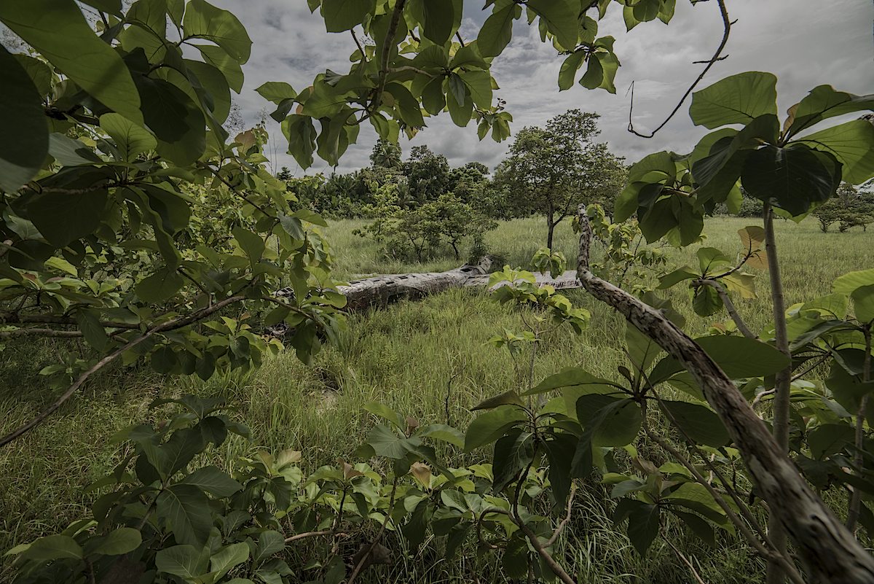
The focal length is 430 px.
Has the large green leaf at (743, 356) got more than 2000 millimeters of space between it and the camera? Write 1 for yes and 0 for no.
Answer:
0
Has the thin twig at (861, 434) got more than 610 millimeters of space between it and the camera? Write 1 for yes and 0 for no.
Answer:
1
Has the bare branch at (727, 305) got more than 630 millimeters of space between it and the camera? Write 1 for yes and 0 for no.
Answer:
1
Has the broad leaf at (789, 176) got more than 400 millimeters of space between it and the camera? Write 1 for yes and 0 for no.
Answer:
1
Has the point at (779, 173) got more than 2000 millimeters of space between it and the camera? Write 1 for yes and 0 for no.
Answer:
0
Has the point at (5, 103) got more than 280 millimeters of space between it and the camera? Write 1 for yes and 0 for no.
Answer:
1
